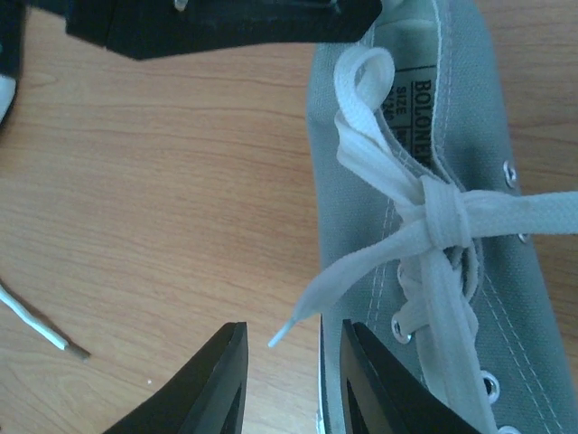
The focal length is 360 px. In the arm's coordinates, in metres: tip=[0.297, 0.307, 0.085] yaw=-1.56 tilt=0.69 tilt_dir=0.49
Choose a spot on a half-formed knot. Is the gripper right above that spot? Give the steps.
Half-formed knot: pixel (446, 212)
Spot straight below the gripper: (327, 324)
Gap right in the picture ≈ 0.039 m
Gap up in the picture ≈ 0.033 m
Picture right, in the arm's axes = (cos(yaw), sin(yaw)) = (cos(-1.56), sin(-1.56)) = (0.011, -1.000)
Picture up, in the arm's axes = (-sin(yaw), cos(yaw)) = (1.000, 0.011)
Move = gap right · picture right + gap up · picture up = 0.039 · (0.011, -1.000) + 0.033 · (1.000, 0.011) = (0.033, -0.039) m
New position = tip + move = (0.297, 0.307) + (0.033, -0.039) = (0.330, 0.268) m
Distance to move = √(0.033² + (-0.039)²) = 0.051 m
Lined up (within 0.02 m)? 0.051 ≥ 0.02, so no
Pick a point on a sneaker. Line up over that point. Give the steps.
Sneaker: pixel (430, 261)
Spot straight below the gripper: (327, 324)
Gap right in the picture ≈ 0.035 m
Gap up in the picture ≈ 0.022 m
Picture right, in the arm's axes = (cos(yaw), sin(yaw)) = (cos(-1.56), sin(-1.56)) = (0.011, -1.000)
Picture up, in the arm's axes = (-sin(yaw), cos(yaw)) = (1.000, 0.011)
Move = gap right · picture right + gap up · picture up = 0.035 · (0.011, -1.000) + 0.022 · (1.000, 0.011) = (0.022, -0.035) m
New position = tip + move = (0.297, 0.307) + (0.022, -0.035) = (0.319, 0.272) m
Distance to move = √(0.022² + (-0.035)²) = 0.041 m
Lined up to begin with (within 0.02 m)? 0.041 ≥ 0.02, so no
